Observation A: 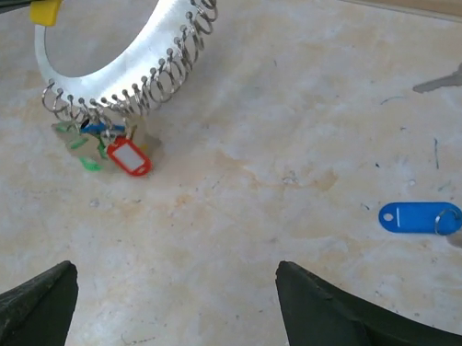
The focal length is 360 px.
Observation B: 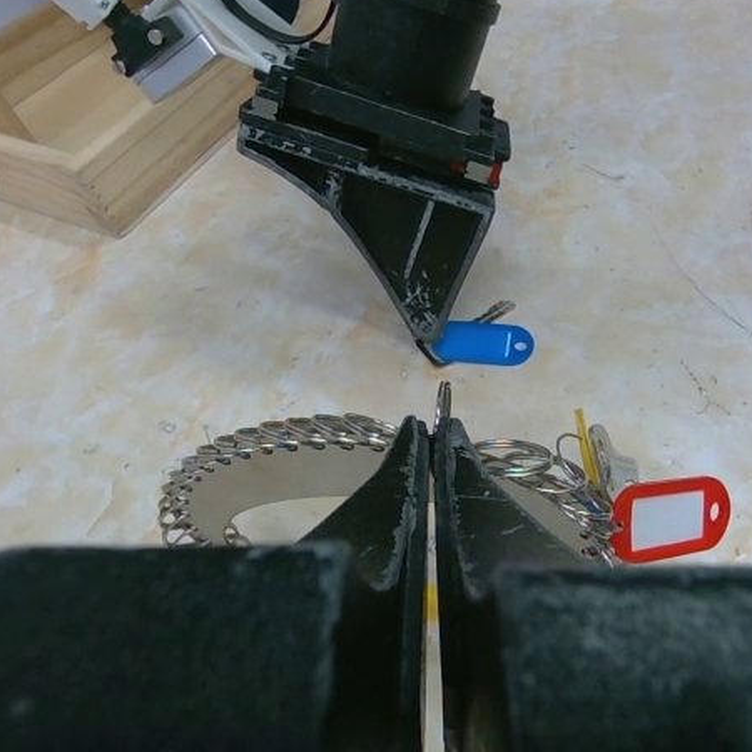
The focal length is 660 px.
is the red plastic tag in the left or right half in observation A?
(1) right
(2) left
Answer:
(2) left
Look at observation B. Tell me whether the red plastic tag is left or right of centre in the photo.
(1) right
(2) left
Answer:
(1) right
